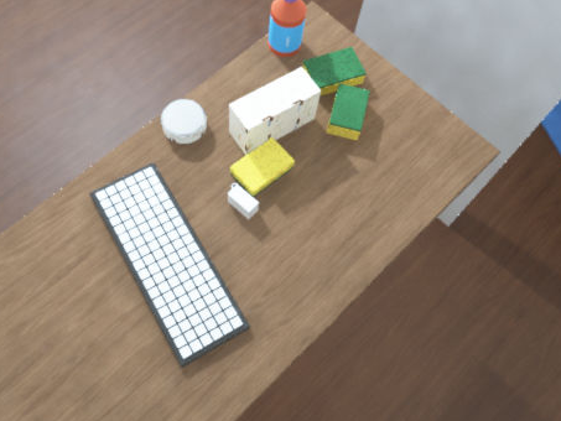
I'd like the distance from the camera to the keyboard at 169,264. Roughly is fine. 41 in
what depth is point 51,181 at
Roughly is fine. 77 in
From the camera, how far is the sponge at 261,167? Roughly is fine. 44 in
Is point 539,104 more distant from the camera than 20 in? yes
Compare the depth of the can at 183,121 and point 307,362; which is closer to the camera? the can at 183,121
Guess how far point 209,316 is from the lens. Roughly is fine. 40 in
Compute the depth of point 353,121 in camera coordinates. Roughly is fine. 45 in
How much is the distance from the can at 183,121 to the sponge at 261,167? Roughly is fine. 7 in
